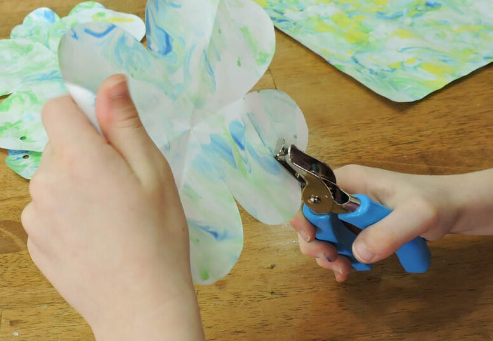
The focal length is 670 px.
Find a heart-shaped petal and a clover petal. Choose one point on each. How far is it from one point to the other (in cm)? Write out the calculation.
Heart-shaped petal: pixel (256, 152), depth ≈ 44.2 cm
Clover petal: pixel (209, 218), depth ≈ 42.6 cm
Difference across the image ≈ 5.1 cm
Depth difference = 44.2 − 42.6 = 1.6 cm
Straight-line distance = √(difference across the image² + depth difference²) = √(5.1² + 1.6²) = 5.3 cm
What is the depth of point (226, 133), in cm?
43.5
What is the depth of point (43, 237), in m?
0.39
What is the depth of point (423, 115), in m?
0.62
